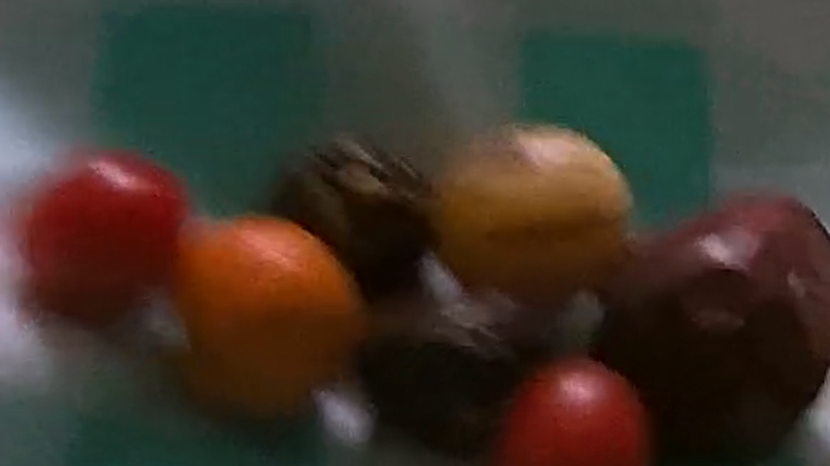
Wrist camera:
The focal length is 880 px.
1. Numbering the items starting from the image's left edge, which gets number 1, the yellow-brown fruit located at (536,206) or the orange located at (263,314)?
the orange
2. If each half of the frame held a separate inventory, which half's inventory, left or right, would be missing the orange located at (263,314)?
right
3. Viewing this photo upside down, on which side of the dark red fruit located at (725,326) does the dark wrinkled fruit located at (444,368) appear: left or right?
right
4. If the photo were rotated a quarter turn clockwise, would the dark red fruit located at (725,326) end up nearer the top or bottom?
bottom
